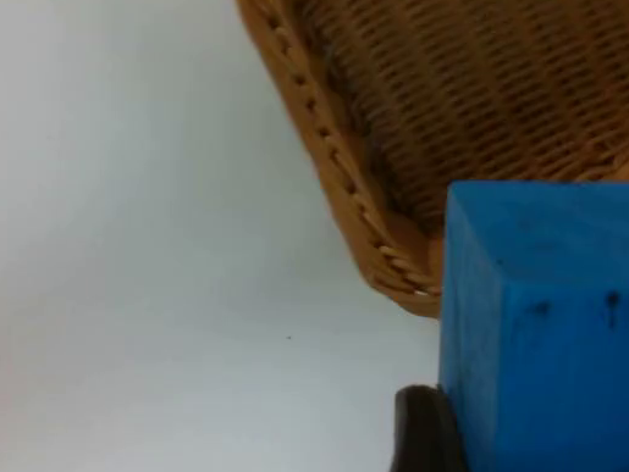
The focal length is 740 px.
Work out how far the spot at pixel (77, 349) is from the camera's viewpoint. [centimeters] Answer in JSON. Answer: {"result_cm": 32}
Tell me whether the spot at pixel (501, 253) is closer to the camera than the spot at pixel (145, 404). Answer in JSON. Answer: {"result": true}
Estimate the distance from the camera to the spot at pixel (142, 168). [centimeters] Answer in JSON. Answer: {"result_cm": 33}
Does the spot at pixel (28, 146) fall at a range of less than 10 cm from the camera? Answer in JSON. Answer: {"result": false}
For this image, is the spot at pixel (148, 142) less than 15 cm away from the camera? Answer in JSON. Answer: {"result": false}
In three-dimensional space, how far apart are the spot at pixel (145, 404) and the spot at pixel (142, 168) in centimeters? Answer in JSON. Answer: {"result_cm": 10}
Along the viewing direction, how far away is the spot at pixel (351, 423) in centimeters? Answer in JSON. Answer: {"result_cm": 32}
